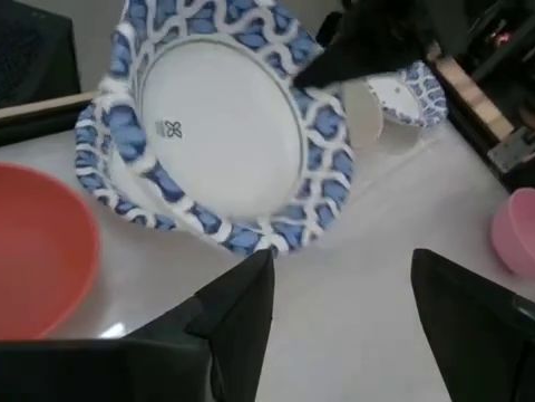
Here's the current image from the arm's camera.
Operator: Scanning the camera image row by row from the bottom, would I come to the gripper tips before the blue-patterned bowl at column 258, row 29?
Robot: Yes.
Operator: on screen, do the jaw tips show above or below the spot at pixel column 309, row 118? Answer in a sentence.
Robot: The jaw tips appear below the spot at pixel column 309, row 118 in the image.
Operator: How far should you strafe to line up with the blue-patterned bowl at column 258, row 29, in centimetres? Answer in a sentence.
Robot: I need to move sideways to line up with the blue-patterned bowl at column 258, row 29, and the move is 4.9 cm to the left.
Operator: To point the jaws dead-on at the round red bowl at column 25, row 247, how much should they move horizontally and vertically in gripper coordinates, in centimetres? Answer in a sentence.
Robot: The sideways and vertical offset from the gripper's axis to the round red bowl at column 25, row 247 is 25.5 cm to the left and 8.3 cm down.
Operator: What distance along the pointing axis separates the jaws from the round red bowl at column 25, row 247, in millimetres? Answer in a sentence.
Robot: The remaining forward travel before the fingers are even with the round red bowl at column 25, row 247 is 178 mm.
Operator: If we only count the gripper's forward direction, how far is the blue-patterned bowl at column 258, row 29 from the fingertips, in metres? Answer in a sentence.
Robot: In the gripper's forward direction, the gap from the tips to the blue-patterned bowl at column 258, row 29 measures 0.197 m.
